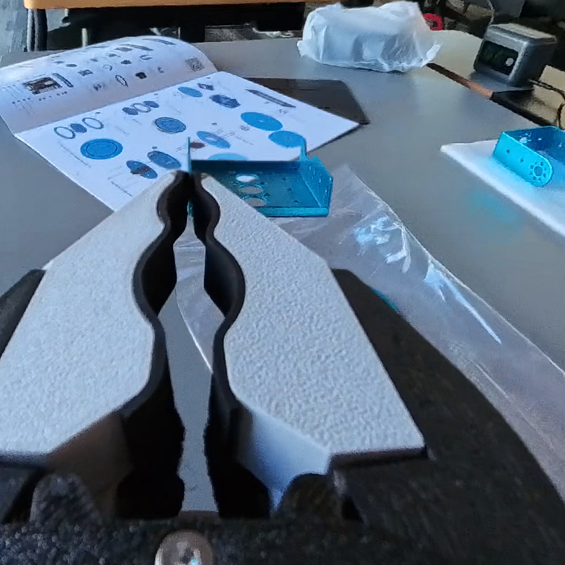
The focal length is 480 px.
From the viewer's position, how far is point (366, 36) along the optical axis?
2.087 ft

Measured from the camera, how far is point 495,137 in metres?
0.535

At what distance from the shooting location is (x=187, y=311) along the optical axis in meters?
0.291

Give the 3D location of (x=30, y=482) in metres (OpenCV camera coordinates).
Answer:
(-0.032, 0.025, 0.059)

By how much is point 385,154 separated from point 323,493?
17.77 inches

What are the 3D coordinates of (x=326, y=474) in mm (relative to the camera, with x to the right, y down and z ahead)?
(5, 24, 67)

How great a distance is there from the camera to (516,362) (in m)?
0.303

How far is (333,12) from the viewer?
65.2 cm

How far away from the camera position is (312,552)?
0.055 meters

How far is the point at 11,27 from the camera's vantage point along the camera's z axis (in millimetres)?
3097

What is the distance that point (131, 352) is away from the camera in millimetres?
77

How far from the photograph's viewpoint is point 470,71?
0.697 meters

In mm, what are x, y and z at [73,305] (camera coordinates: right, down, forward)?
(-38, 4, 83)
